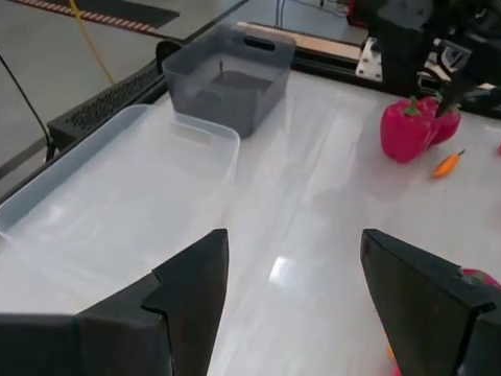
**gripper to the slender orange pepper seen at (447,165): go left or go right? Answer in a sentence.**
To bring the tool in line with the slender orange pepper seen at (447,165), nudge it right.

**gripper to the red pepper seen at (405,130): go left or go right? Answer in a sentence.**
To bring the tool in line with the red pepper seen at (405,130), nudge it right.

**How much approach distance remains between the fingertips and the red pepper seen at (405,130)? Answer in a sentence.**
The along-axis distance from the fingertips to the red pepper seen at (405,130) works out to 33.2 cm.

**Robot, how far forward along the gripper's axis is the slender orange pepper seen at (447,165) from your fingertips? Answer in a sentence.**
For the fingertips to be even with the slender orange pepper seen at (447,165), the arm must advance 33.3 cm.

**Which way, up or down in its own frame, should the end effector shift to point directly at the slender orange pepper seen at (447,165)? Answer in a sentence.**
For pointing at the slender orange pepper seen at (447,165), the required vertical shift in gripper coordinates is down.

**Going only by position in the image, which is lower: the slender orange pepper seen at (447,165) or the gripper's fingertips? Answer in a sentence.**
The gripper's fingertips are lower in the image.

